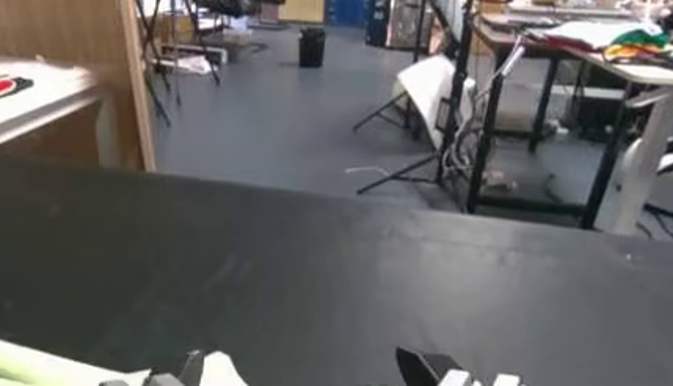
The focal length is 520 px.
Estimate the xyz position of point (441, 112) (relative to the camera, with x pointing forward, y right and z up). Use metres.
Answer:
(3.268, 0.621, 0.480)

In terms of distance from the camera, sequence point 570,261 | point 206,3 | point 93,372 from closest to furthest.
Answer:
point 93,372, point 570,261, point 206,3

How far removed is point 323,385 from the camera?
1.114 feet

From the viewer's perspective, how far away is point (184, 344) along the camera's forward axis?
1.193 ft

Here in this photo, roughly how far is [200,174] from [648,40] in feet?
6.397

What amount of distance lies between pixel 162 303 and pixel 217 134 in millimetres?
2974

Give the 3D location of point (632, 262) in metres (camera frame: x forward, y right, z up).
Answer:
(0.518, 0.279, -0.068)

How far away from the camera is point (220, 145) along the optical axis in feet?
10.156

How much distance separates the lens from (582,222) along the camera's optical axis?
2342mm

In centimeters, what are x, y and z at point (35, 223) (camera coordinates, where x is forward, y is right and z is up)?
(50.3, -31.3, -3.1)

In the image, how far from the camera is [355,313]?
414 mm

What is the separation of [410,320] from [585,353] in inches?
5.04

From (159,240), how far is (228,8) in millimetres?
6150

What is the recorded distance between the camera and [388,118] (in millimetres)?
3756

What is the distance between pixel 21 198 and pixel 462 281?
482 mm

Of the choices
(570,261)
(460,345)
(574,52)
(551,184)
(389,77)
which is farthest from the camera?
(389,77)

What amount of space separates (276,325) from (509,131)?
327.4 centimetres

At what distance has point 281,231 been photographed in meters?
0.526

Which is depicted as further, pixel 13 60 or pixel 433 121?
pixel 433 121

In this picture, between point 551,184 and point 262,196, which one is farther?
point 551,184

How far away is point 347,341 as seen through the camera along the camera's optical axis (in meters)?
0.382

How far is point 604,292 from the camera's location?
46.9 centimetres
